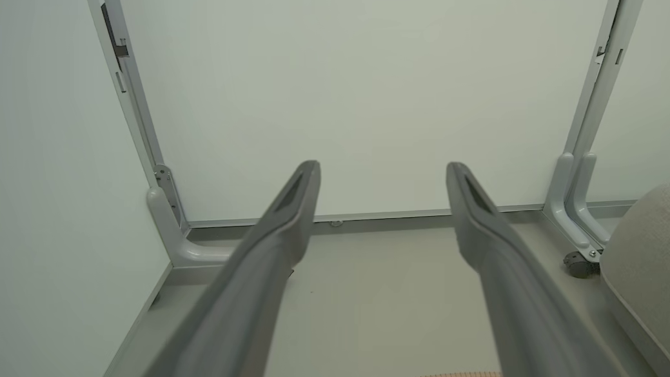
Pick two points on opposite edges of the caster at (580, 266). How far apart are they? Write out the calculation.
True span: about 7.0 cm
Opposite edges: (564, 257), (592, 273)
Span in the image = sqrt((592 - 564)^2 + (273 - 257)^2) = 32 px
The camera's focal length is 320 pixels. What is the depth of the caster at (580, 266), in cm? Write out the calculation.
Distance = focal length * true span / span in the image = 320 * 7.0 / 32 = 70.0 cm
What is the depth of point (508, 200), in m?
0.844
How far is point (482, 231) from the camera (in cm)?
7.9
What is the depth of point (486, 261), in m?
0.077
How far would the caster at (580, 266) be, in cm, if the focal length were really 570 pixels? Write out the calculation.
Distance = focal length * true span / span in the image = 570 * 7.0 / 32 = 124.7 cm
